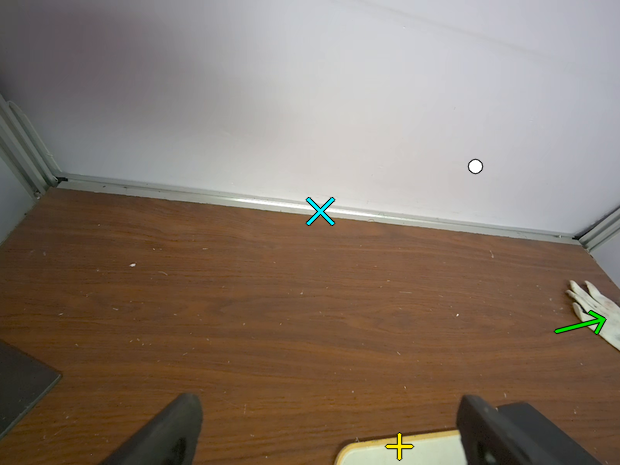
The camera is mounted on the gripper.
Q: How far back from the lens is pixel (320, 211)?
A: roughly 502 mm
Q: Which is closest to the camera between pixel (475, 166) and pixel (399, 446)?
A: pixel (399, 446)
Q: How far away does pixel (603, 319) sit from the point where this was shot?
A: roughly 416 mm
